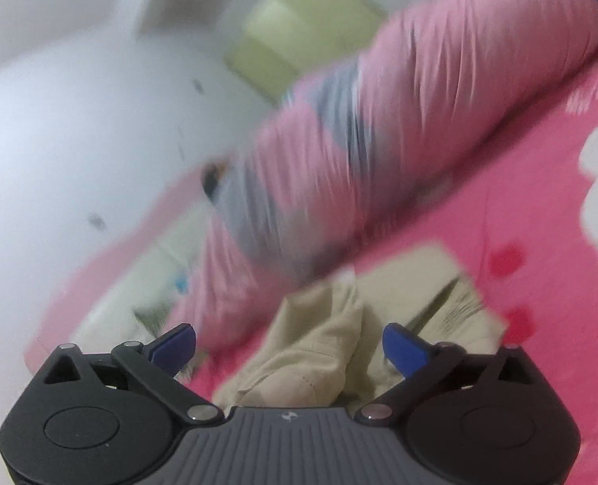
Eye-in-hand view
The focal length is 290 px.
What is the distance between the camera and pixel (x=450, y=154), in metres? 0.447 metres
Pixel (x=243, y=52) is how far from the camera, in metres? 1.919 metres
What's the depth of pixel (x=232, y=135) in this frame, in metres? 1.763 metres
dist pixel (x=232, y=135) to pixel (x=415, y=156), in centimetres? 154.4 centimetres
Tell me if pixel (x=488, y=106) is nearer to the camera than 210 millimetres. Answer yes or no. no
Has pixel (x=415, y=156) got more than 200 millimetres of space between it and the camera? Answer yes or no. yes
